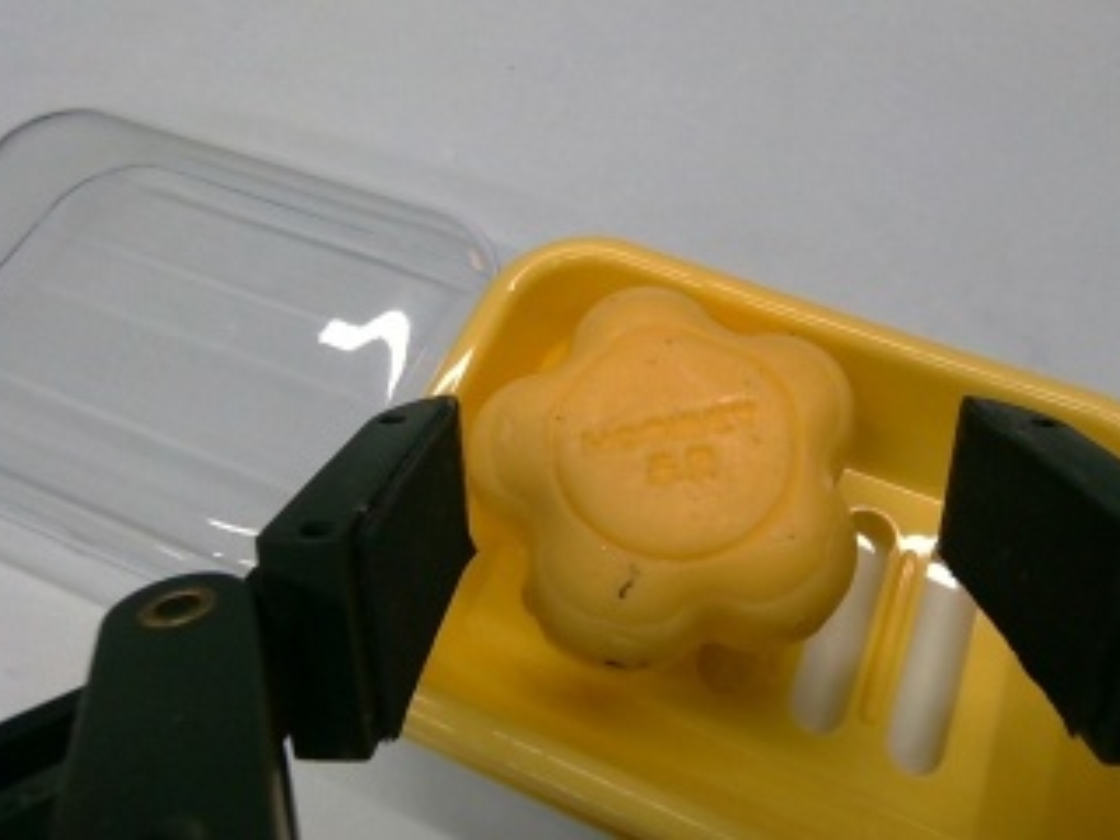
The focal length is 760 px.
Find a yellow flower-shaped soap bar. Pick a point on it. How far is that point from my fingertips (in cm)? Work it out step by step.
Where the fingertips would meet: pixel (699, 464), depth ~ 11.2 cm
Yellow flower-shaped soap bar: pixel (659, 449), depth ~ 11.4 cm
Ahead = object depth - fingertip depth = 11.4 - 11.2 = 0.2 cm
Right of the fingertips ~ -0.6 cm
Down from the fingertips ~ -0.2 cm
Distance = sqrt(ahead**2 + right**2 + down**2) = sqrt(0.2**2 + (-0.6)**2 + (-0.2)**2) = 0.7 cm
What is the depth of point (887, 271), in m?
0.184
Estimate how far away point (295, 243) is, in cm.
19.0
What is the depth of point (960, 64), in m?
0.213
